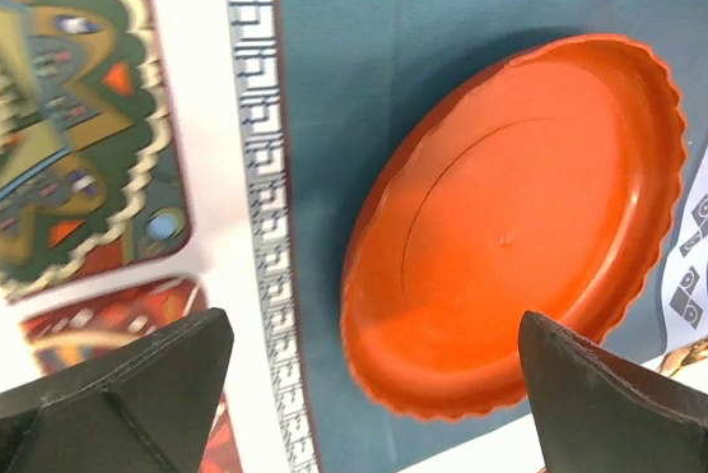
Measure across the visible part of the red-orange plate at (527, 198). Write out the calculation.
Physical span ≈ 17.0 cm
Opposite edges: (359, 382), (668, 73)
Span in the image = √((668 - 359)² + (382 - 73)²) = 437 px
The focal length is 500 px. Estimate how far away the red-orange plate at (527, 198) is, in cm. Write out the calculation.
Depth = focal length · physical span / span in the image = 500 · 17.0 / 437 = 19.5 cm
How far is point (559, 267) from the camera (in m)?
0.248
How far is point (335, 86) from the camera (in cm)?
15.3
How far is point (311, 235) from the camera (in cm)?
17.7
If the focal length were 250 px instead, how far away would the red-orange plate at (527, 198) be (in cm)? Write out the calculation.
Depth = focal length · physical span / span in the image = 250 · 17.0 / 437 = 9.7 cm
